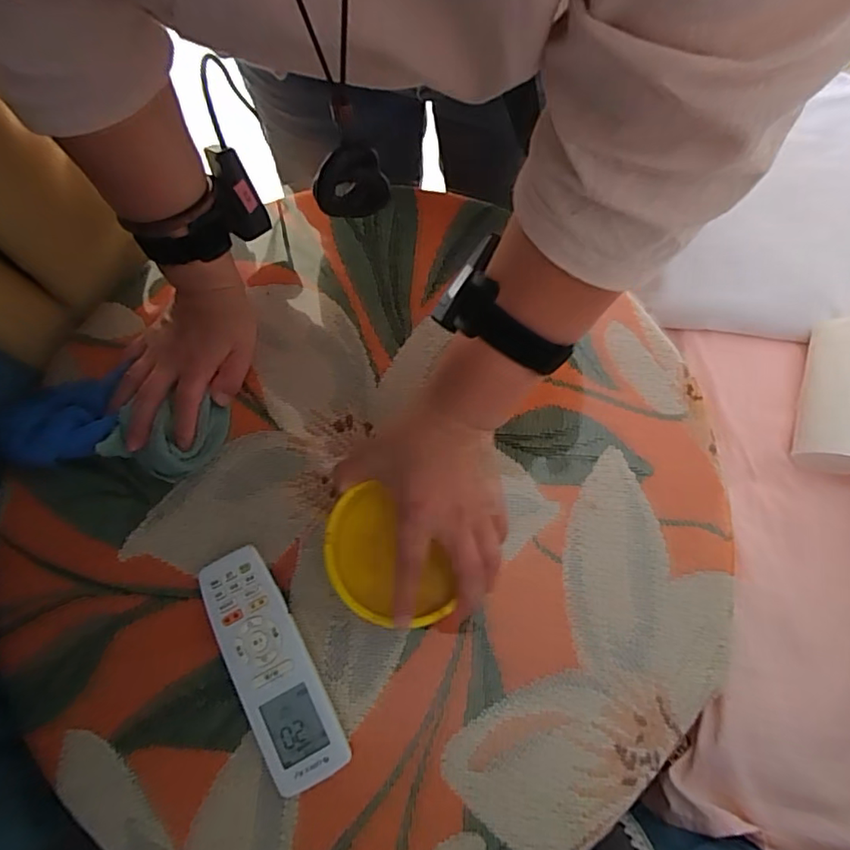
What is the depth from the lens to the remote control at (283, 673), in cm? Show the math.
Opposite edges: (222, 557), (318, 784)
True size parallel to the image plane: about 17.2 cm
Apparent size = sqrt((318 - 222)^2 + (784 - 557)^2) = 246 px
Focal length: about 550 px
Depth = focal length * true size / apparent size = 550 * 17.2 / 246 = 38.5 cm
